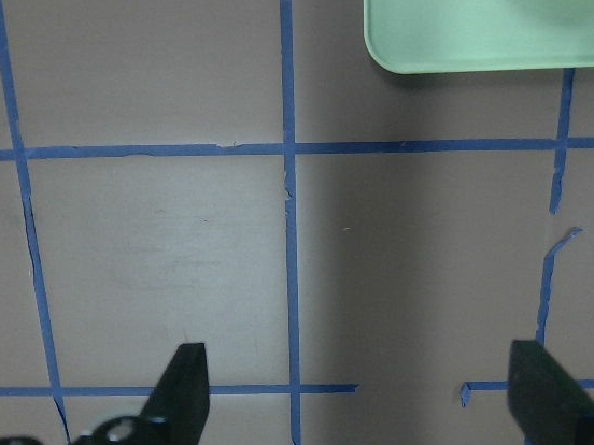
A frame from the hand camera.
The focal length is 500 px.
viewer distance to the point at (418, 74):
0.427 metres
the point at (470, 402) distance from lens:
0.495 metres
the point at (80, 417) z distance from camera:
0.520 metres
